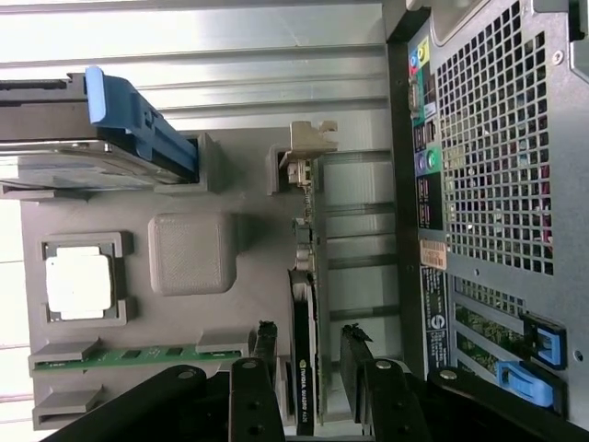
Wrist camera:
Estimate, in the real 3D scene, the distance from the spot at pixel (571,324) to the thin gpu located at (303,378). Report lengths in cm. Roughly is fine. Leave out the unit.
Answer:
13
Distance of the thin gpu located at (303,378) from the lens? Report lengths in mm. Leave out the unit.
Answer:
196
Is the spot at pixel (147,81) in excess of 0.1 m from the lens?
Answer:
yes
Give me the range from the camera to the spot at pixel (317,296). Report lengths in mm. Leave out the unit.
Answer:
195
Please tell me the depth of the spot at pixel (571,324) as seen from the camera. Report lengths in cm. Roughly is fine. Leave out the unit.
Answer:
13
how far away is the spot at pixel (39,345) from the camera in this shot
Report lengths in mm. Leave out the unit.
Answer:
258
